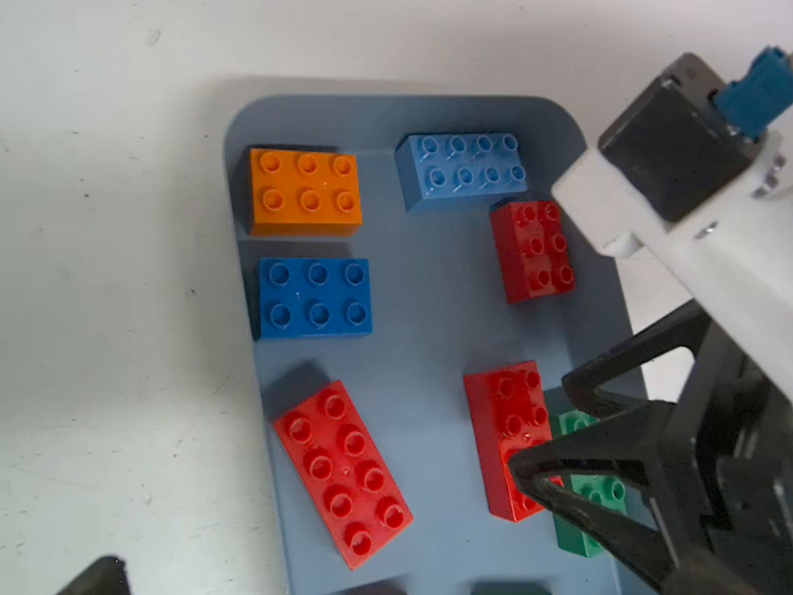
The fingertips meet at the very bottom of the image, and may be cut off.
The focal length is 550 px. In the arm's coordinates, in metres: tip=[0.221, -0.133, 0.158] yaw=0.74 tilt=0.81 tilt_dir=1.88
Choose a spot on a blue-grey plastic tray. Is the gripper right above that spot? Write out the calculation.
Blue-grey plastic tray: pixel (448, 326)
Where the gripper would land: (260, 486)
Offset right in the image ≈ 0.090 m
Offset up in the image ≈ 0.068 m
Image right, in the arm's axes = (cos(yaw), sin(yaw)) = (cos(0.74), sin(0.74)) = (0.738, 0.674)
Image up, in the arm's axes = (-sin(yaw), cos(yaw)) = (-0.674, 0.738)
Move = offset right · image right + offset up · image up = 0.090 · (0.738, 0.674) + 0.068 · (-0.674, 0.738) = (0.021, 0.111) m
New position = tip + move = (0.221, -0.133) + (0.021, 0.111) = (0.242, -0.022) m
Length of the move = √(0.021² + 0.111²) = 0.113 m
Lined up (within 0.02 m)? 0.113 ≥ 0.02, so no
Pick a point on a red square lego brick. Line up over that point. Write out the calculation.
Red square lego brick: pixel (324, 434)
Where the gripper would land: (260, 486)
Offset right in the image ≈ 0.022 m
Offset up in the image ≈ 0.019 m
Image right, in the arm's axes = (cos(yaw), sin(yaw)) = (cos(0.74), sin(0.74)) = (0.738, 0.674)
Image up, in the arm's axes = (-sin(yaw), cos(yaw)) = (-0.674, 0.738)
Move = offset right · image right + offset up · image up = 0.022 · (0.738, 0.674) + 0.019 · (-0.674, 0.738) = (0.003, 0.029) m
New position = tip + move = (0.221, -0.133) + (0.003, 0.029) = (0.224, -0.104) m
Length of the move = √(0.003² + 0.029²) = 0.029 m
Lined up to begin with (within 0.02 m)? 0.029 ≥ 0.02, so no
